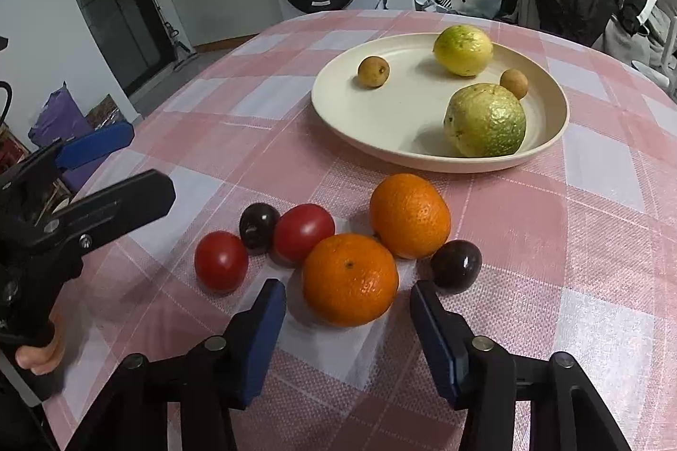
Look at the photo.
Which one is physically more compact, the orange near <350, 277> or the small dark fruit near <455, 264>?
small dark fruit

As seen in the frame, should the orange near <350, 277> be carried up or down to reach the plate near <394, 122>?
up

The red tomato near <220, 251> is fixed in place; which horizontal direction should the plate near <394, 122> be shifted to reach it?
left

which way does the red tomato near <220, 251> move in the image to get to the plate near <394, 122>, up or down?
up

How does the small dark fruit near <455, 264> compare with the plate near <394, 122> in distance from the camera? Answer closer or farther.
closer

